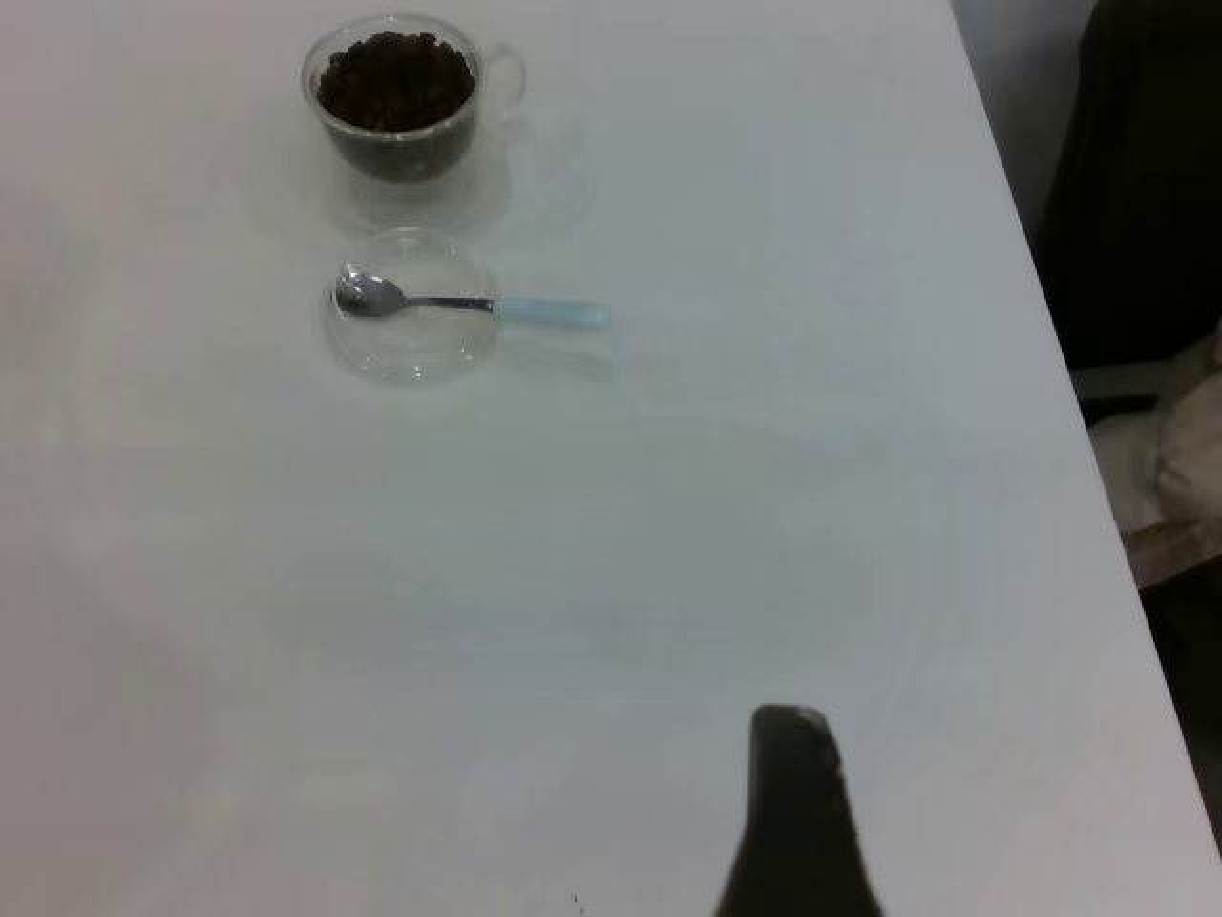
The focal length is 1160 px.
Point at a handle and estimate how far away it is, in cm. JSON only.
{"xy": [569, 314], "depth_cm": 57.4}
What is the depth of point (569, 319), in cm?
57.3
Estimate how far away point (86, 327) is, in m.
0.562
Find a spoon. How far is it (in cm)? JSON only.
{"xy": [363, 295], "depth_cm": 57.4}
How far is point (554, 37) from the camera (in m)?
0.676
